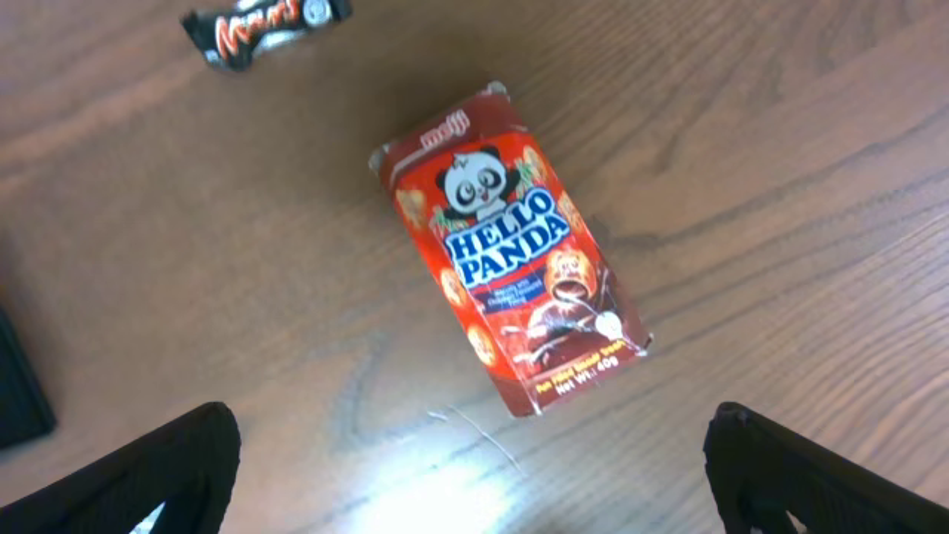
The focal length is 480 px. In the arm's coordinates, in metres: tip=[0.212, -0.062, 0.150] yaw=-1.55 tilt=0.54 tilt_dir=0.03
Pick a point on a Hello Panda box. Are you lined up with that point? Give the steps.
Hello Panda box: at (522, 273)
Spot straight below the gripper: (473, 363)
Offset right in the picture ≈ 0.023 m
Offset up in the picture ≈ 0.044 m
Picture right, in the arm's axes = (cos(yaw), sin(yaw)) = (cos(-1.55), sin(-1.55)) = (0.021, -1.000)
Picture up, in the arm's axes = (-sin(yaw), cos(yaw)) = (1.000, 0.021)
Move = offset right · picture right + offset up · picture up = 0.023 · (0.021, -1.000) + 0.044 · (1.000, 0.021) = (0.044, -0.022) m
Target = tip + move = (0.212, -0.062) + (0.044, -0.022) = (0.256, -0.084) m
Distance to move = √(0.044² + (-0.022)²) = 0.049 m
Lined up (within 0.02 m)? 0.049 ≥ 0.02, so no
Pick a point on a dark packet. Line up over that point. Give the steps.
Dark packet: at (239, 31)
Spot straight below the gripper: (473, 363)
Offset right in the picture ≈ -0.121 m
Offset up in the picture ≈ 0.172 m
Picture right, in the arm's axes = (cos(yaw), sin(yaw)) = (cos(-1.55), sin(-1.55)) = (0.021, -1.000)
Picture up, in the arm's axes = (-sin(yaw), cos(yaw)) = (1.000, 0.021)
Move = offset right · picture right + offset up · picture up = -0.121 · (0.021, -1.000) + 0.172 · (1.000, 0.021) = (0.169, 0.125) m
Target = tip + move = (0.212, -0.062) + (0.169, 0.125) = (0.381, 0.063) m
Distance to move = √(0.169² + 0.125²) = 0.210 m
Already lined up (within 0.02 m)? 0.210 ≥ 0.02, so no
